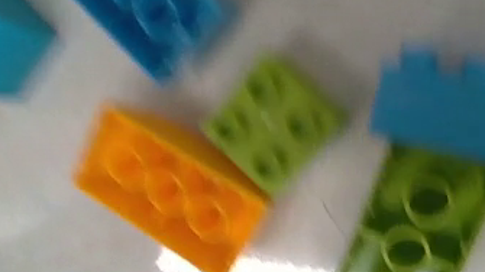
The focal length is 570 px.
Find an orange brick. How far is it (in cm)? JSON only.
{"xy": [152, 170], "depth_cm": 18.5}
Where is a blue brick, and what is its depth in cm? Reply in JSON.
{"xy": [152, 3], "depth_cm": 17.6}
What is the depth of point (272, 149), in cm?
17.1
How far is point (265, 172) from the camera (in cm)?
17.3
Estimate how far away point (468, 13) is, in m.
0.166
